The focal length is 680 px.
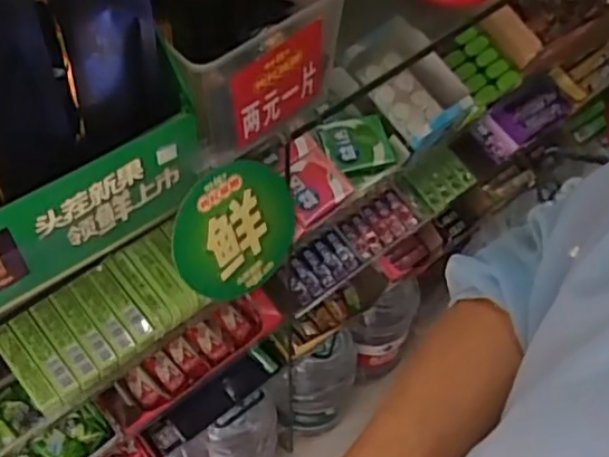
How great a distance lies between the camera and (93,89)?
1.489 ft

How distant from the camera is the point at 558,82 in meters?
1.032

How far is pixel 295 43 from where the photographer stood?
53.3 cm

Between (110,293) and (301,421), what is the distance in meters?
0.681

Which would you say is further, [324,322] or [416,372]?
[324,322]

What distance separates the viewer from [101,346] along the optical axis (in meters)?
0.620

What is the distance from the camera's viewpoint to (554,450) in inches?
9.12

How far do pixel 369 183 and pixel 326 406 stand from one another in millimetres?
544

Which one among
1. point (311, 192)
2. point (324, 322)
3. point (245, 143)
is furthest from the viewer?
point (324, 322)

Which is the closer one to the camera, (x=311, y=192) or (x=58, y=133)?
(x=58, y=133)

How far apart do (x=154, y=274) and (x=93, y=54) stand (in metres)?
0.279

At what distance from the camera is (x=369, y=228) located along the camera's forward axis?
3.169 ft

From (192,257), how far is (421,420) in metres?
0.190

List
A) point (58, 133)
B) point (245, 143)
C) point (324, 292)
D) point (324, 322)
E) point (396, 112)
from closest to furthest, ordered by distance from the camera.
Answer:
point (58, 133), point (245, 143), point (396, 112), point (324, 292), point (324, 322)

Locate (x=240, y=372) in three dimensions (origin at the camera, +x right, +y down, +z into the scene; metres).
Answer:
(-0.093, 0.210, 0.968)

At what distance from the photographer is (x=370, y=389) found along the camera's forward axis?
4.593 ft

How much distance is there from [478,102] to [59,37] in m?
0.540

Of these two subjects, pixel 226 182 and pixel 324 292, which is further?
pixel 324 292

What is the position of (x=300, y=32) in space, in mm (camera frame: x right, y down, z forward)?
(-5, -144, 532)

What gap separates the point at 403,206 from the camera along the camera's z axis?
0.997 m

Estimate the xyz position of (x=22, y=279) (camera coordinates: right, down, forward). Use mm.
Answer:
(-204, 37, 475)

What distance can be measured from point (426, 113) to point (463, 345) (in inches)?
19.63

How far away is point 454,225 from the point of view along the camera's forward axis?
45.75 inches
